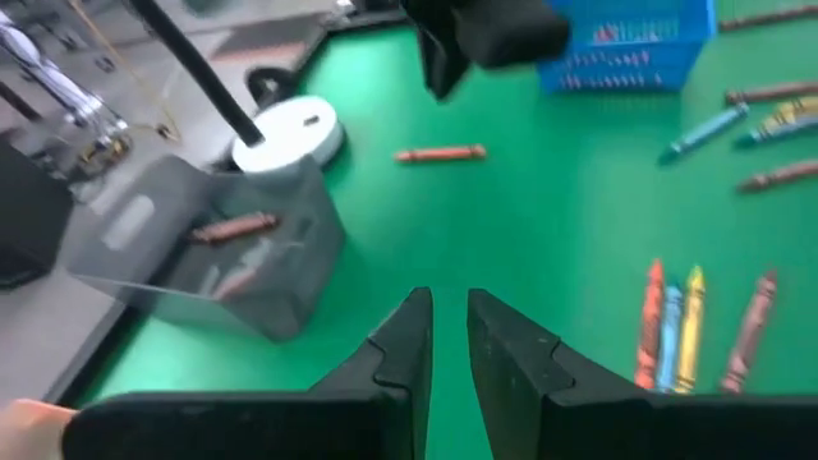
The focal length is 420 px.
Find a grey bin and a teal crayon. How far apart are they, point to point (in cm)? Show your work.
Grey bin: pixel (141, 261), depth ≈ 38.3 cm
Teal crayon: pixel (713, 127), depth ≈ 33.5 cm
Difference across the image ≈ 51.2 cm
Depth difference = 38.3 - 33.5 = 4.8 cm
Distance = sqrt(difference across the image^2 + depth difference^2) = sqrt(51.2^2 + 4.8^2) = 51.4 cm
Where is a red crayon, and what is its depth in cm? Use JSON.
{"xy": [652, 308], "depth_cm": 25.9}
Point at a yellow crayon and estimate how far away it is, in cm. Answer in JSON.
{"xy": [694, 299], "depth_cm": 25.4}
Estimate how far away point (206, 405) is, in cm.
3.5
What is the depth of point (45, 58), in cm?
262.2
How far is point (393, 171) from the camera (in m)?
0.42
